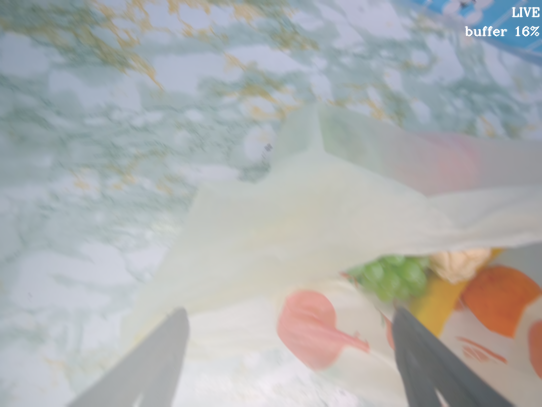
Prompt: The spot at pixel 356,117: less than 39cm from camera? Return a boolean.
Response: True

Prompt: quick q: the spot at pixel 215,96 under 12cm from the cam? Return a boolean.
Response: False

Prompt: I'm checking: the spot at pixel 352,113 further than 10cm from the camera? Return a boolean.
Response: True

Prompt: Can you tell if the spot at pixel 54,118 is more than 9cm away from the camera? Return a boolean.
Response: True

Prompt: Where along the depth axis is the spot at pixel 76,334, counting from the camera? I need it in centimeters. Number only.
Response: 21.2

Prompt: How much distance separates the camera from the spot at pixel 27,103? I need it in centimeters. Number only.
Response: 22.4

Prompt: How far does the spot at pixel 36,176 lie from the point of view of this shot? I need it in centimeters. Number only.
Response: 22.0

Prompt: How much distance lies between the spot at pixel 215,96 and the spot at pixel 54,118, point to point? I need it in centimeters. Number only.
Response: 15.1

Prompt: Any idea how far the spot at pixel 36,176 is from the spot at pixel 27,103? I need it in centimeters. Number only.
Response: 6.6

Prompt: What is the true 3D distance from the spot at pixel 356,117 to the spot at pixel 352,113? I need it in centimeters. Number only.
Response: 0.8

